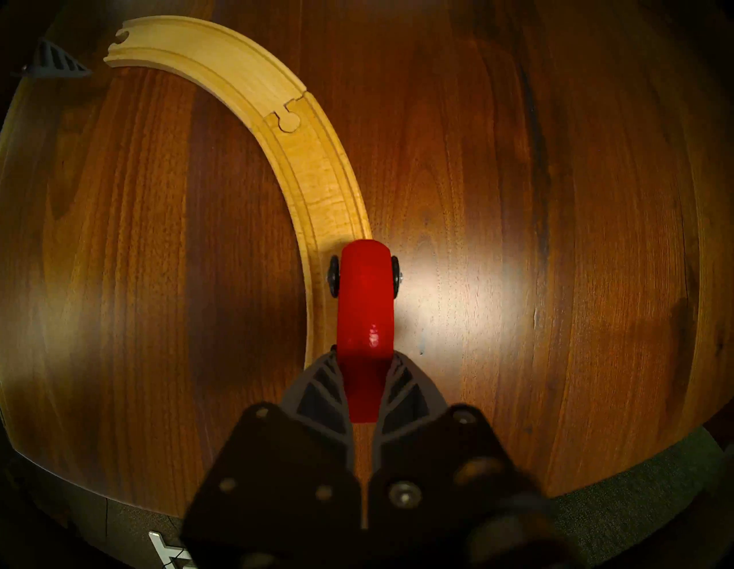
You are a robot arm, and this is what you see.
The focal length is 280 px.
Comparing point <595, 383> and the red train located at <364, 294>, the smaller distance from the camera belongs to the red train located at <364, 294>.
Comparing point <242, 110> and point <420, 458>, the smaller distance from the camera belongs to point <420, 458>.
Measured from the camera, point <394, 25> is 16 centimetres away.
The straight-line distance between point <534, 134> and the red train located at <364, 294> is 16 centimetres.
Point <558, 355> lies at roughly 17 centimetres from the camera.
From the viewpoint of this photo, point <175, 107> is 15 centimetres away.
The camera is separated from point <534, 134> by 17 centimetres.
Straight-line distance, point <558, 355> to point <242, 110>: 25 centimetres.
